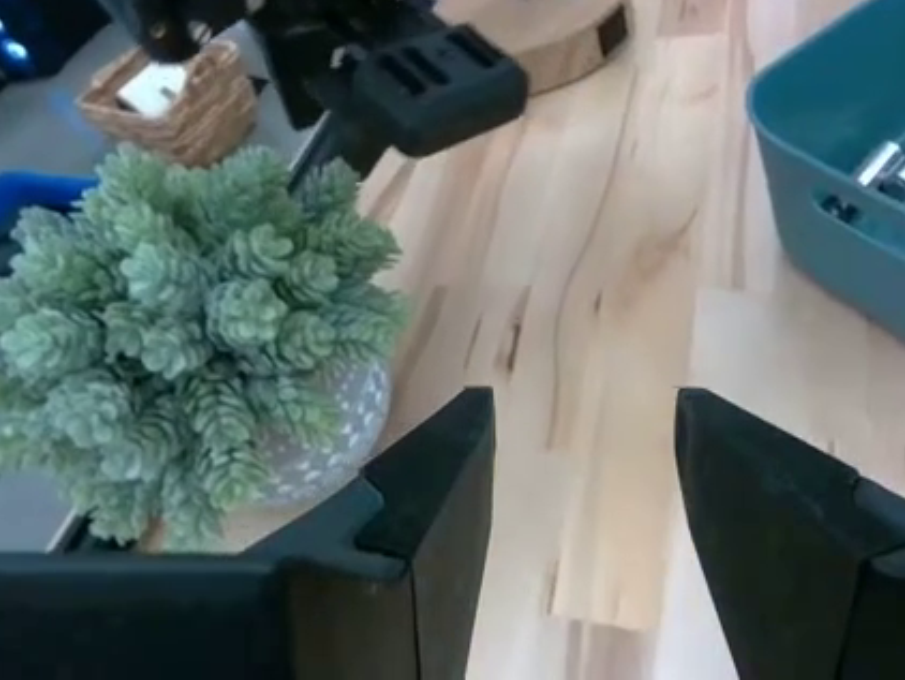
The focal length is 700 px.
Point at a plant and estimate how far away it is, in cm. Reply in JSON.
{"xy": [168, 322], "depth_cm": 20.3}
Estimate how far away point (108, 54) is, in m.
2.925
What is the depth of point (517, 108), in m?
0.239
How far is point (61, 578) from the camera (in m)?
0.035
